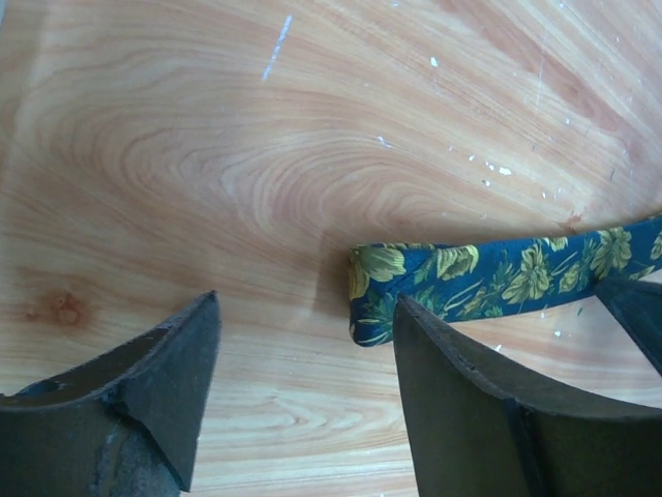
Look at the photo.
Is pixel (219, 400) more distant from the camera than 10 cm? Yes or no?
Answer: Yes
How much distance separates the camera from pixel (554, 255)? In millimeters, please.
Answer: Approximately 235 mm
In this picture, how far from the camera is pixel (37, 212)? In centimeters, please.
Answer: Approximately 11.7 cm
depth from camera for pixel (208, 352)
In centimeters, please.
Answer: Approximately 12.9 cm
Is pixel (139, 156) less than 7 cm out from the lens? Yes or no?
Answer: No
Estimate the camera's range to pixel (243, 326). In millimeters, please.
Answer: Approximately 160 mm
